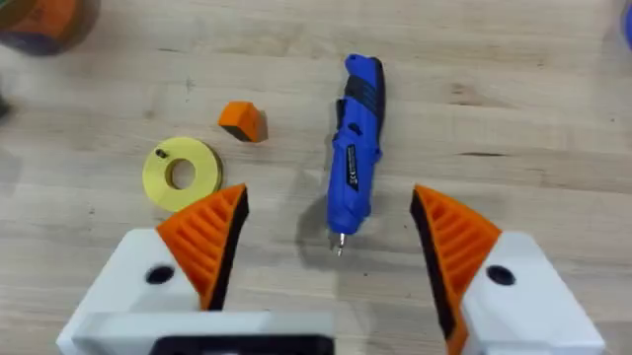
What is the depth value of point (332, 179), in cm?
39.7cm.

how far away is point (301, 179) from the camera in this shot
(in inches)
17.1in.

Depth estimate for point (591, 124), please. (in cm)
43.0cm.

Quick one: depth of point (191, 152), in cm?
42.4cm.

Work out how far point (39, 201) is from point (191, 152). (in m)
0.200m.

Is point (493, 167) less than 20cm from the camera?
No.

